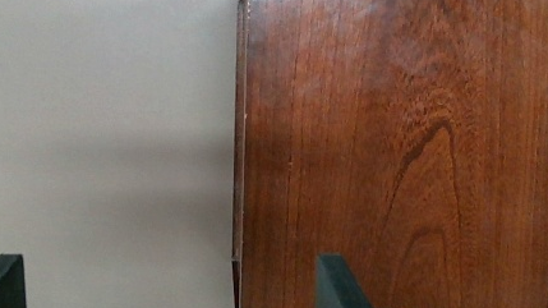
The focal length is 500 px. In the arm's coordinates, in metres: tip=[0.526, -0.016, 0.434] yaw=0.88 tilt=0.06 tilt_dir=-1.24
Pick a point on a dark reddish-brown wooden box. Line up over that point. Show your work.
Dark reddish-brown wooden box: pixel (404, 168)
Spot straight below the gripper: (205, 83)
Gap right in the picture ≈ 0.164 m
Gap up in the picture ≈ -0.041 m
Picture right, in the arm's axes = (cos(yaw), sin(yaw)) = (cos(0.88), sin(0.88)) = (0.637, 0.771)
Picture up, in the arm's axes = (-sin(yaw), cos(yaw)) = (-0.771, 0.637)
Move = gap right × picture right + gap up × picture up = 0.164 × (0.637, 0.771) + (-0.041) × (-0.771, 0.637) = (0.136, 0.100) m
Target = tip + move = (0.526, -0.016) + (0.136, 0.100) = (0.662, 0.084) m
Length of the move = √(0.136² + 0.100²) = 0.169 m
Lined up already (within 0.02 m)? 0.169 ≥ 0.02, so no
